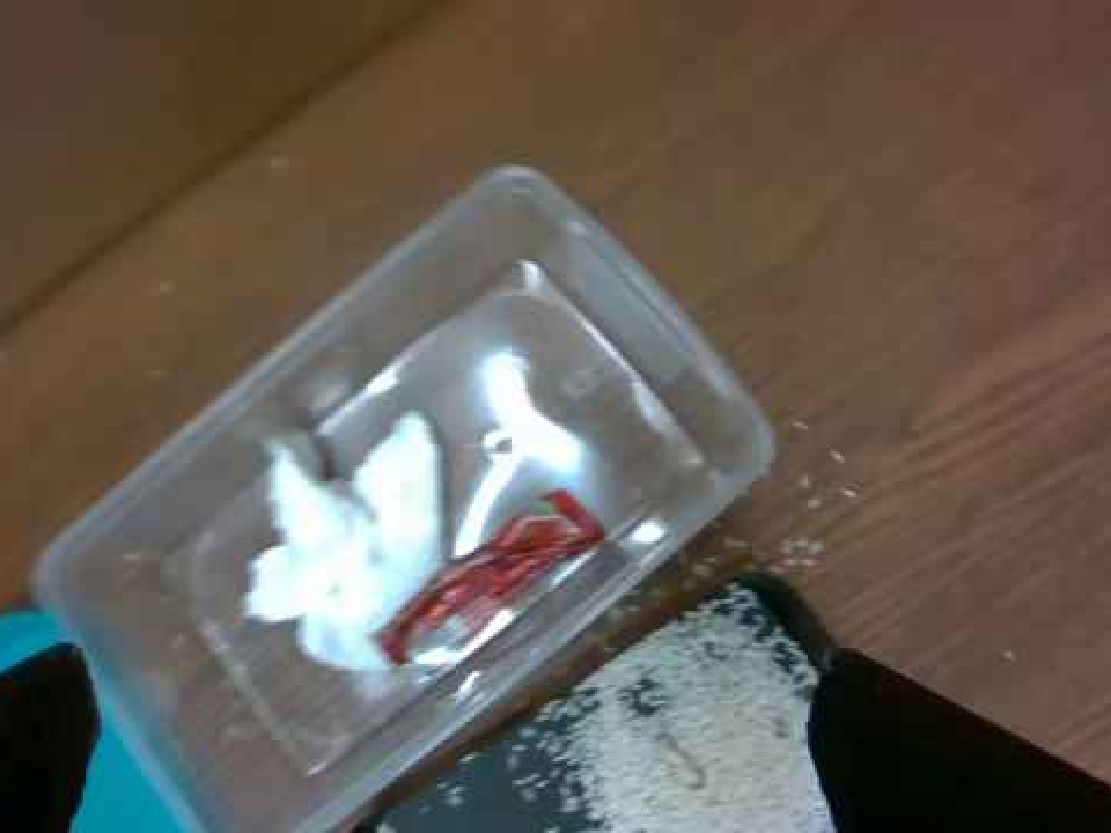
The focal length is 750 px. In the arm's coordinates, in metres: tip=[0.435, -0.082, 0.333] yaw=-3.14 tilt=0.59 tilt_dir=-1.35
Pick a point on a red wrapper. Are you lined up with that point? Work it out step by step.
Red wrapper: at (545, 535)
Where the gripper would land: (535, 563)
Gap right in the image ≈ 0.005 m
Gap up in the image ≈ 0.015 m
Image right, in the arm's axes = (cos(yaw), sin(yaw)) = (cos(-3.14), sin(-3.14)) = (-1.000, -0.002)
Image up, in the arm's axes = (-sin(yaw), cos(yaw)) = (0.002, -1.000)
Move = gap right * image right + gap up * image up = 0.005 * (-1.000, -0.002) + 0.015 * (0.002, -1.000) = (-0.005, -0.015) m
Target = tip + move = (0.435, -0.082) + (-0.005, -0.015) = (0.430, -0.097) m
Distance to move = sqrt((-0.005)^2 + (-0.015)^2) = 0.016 m
Lined up (within 0.02 m)? 0.016 < 0.02, so yes
